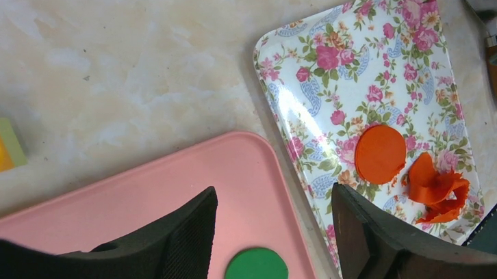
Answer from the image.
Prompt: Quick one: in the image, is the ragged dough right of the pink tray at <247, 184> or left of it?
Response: right

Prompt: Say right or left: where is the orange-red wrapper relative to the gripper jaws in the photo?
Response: right

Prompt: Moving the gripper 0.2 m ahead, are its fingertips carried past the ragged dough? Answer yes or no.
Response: Yes

